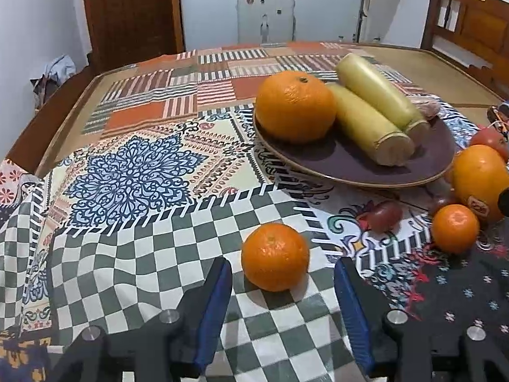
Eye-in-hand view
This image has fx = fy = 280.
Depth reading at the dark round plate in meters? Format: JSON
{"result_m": 0.221}
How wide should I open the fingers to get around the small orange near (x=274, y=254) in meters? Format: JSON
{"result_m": 0.035}
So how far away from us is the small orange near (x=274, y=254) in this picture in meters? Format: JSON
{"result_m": 0.133}
